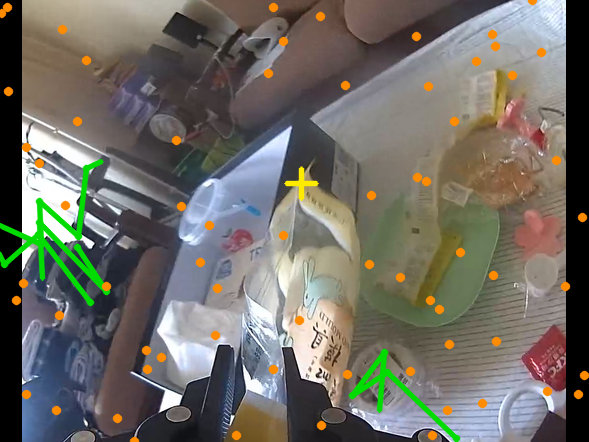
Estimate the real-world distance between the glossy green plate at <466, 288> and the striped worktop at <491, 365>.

6.6 cm

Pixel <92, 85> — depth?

173.3 cm

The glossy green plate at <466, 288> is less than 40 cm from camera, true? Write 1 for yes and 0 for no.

1

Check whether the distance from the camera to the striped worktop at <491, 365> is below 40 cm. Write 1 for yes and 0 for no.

1

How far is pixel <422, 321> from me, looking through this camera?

24.4 cm

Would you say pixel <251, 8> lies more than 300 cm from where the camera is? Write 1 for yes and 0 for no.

0

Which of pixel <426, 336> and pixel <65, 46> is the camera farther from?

pixel <65, 46>

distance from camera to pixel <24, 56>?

143.1 cm

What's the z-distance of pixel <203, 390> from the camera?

8.2 cm

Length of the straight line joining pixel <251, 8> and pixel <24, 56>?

171.2 cm

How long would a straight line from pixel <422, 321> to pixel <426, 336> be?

1.4 cm

